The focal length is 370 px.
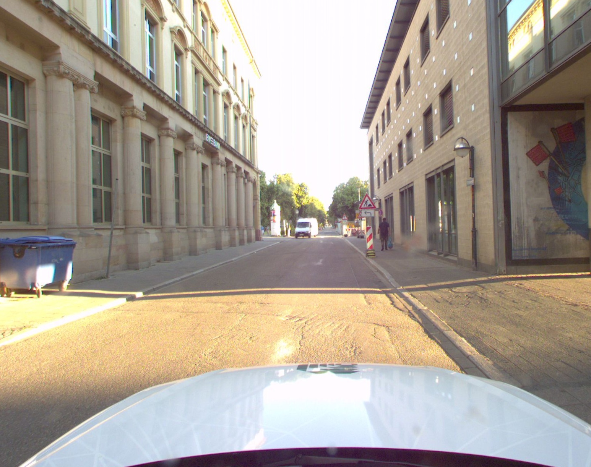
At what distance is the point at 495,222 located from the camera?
8.98m

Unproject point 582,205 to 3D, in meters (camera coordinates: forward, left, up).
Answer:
(8.73, -7.16, 0.70)

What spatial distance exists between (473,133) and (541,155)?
76.1 inches

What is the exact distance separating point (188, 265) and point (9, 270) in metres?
7.13

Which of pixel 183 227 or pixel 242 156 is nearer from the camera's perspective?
pixel 183 227

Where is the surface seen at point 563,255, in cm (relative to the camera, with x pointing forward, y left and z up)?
(879, -670, -56)

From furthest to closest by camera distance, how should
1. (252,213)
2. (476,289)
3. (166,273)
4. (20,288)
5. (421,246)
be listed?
(252,213), (421,246), (166,273), (20,288), (476,289)

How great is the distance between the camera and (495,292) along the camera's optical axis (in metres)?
7.20

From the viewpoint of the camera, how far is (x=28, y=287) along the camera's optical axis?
873cm

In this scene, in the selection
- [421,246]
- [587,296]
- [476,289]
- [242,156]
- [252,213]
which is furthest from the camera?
[252,213]

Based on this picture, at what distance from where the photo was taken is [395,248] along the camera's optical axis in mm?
20634

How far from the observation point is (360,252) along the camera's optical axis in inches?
786

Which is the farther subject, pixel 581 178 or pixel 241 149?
pixel 241 149

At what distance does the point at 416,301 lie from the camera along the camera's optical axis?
7.16 metres

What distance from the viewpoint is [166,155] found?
56.2ft

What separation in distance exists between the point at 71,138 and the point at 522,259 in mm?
12483

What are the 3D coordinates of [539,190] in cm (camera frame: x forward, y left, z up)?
(883, -611, 106)

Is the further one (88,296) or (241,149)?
(241,149)

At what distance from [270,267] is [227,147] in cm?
1411

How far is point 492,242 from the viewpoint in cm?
911

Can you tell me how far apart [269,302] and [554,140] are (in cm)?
797

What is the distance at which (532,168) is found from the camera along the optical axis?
882 cm

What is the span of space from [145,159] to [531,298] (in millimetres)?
15630
